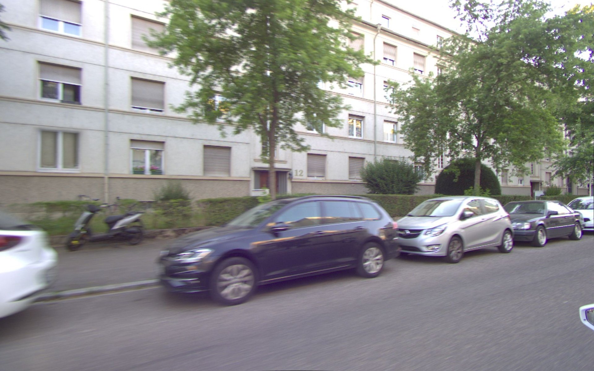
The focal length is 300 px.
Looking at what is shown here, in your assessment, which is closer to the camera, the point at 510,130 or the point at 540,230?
the point at 540,230

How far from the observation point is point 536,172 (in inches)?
1480

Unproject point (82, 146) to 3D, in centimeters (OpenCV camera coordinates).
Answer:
(-1003, -183, 1411)

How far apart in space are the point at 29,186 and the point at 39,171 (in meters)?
0.73

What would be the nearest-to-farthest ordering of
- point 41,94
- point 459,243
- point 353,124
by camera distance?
point 459,243 → point 41,94 → point 353,124

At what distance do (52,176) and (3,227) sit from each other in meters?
13.0

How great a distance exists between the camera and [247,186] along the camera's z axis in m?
18.2

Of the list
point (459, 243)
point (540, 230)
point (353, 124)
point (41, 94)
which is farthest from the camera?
point (353, 124)

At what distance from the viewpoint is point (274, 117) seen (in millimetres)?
10048

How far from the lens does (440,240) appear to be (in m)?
6.68

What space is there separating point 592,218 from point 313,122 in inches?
440

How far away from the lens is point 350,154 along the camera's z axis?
22580 millimetres

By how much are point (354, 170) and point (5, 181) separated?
19208 mm

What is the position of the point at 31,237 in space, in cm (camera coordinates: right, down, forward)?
(-312, 56, 354)

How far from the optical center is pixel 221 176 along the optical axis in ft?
57.1

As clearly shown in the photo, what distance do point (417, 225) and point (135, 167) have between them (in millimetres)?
13702

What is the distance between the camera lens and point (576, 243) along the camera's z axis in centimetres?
880

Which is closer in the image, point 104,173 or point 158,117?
point 104,173

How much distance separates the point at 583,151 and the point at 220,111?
28.4 m

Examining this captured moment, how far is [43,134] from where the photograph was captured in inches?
532

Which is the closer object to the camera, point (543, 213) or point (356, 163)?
point (543, 213)

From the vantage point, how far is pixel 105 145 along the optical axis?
14536mm

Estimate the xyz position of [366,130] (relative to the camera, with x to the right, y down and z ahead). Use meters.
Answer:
(5.14, -4.15, 23.18)
